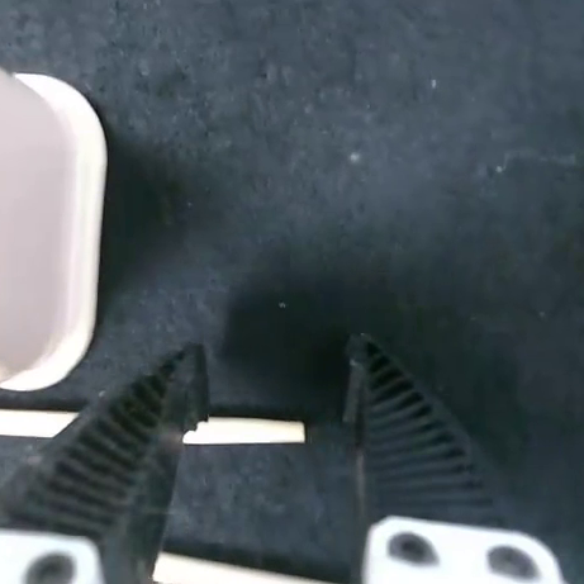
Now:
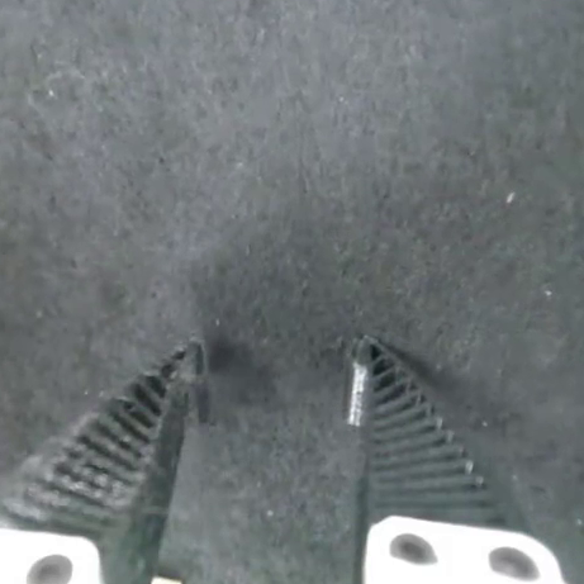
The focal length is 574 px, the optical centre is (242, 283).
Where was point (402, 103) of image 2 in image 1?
out of view
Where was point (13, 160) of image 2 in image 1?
[437, 228]
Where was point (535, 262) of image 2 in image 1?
out of view
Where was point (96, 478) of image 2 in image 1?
moved
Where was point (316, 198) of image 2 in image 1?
out of view
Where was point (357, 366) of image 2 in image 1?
moved
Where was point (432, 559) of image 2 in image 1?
on the gripper
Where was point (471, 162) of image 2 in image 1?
out of view
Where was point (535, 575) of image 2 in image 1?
on the gripper
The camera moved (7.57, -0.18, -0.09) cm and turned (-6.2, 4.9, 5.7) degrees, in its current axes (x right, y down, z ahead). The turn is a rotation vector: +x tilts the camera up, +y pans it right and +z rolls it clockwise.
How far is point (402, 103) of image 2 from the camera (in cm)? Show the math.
In image 1: out of view, so can't triangulate
Depth by eye ≈ 11.0 cm
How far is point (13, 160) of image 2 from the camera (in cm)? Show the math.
In image 1: (437, 228)
Lens distortion: small
Without the rotation = (437, 228) rotated by (6.2, -4.9, -5.7) degrees = (377, 150)
Disparity in x = 377 - 13 = 364 px
Pixels from centre = 377 - 242 = 135 px
Depth = (focal length * move right - pixels from centre * move ahead) / disparity = (574 * 7.57 - 135 * (-0.09)) / 364 = (4345.18 - (-12.15)) / 364 = 4357.33 / 364 = 12.0 cm
